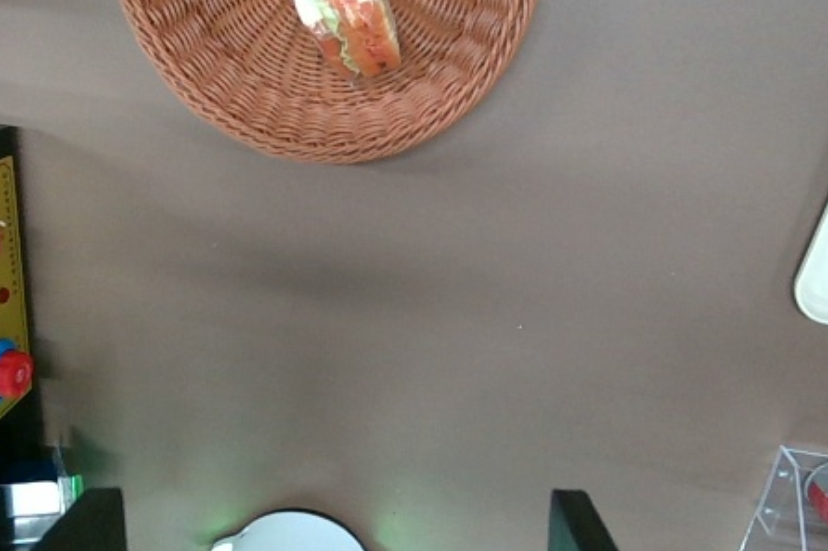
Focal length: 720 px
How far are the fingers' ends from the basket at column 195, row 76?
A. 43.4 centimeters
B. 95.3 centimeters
A. 43.4 centimeters

